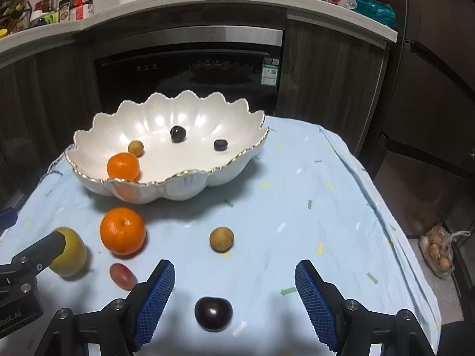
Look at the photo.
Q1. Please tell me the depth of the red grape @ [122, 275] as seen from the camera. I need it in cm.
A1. I'd estimate 15.1 cm.

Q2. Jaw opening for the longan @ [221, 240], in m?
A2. Around 0.022 m, I'd say.

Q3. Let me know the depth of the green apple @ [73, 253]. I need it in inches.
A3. It's about 5.6 in away.

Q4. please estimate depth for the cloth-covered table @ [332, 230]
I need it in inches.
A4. The depth is 8.3 in.

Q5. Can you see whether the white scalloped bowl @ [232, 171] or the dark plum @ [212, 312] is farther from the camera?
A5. The farther one is the white scalloped bowl.

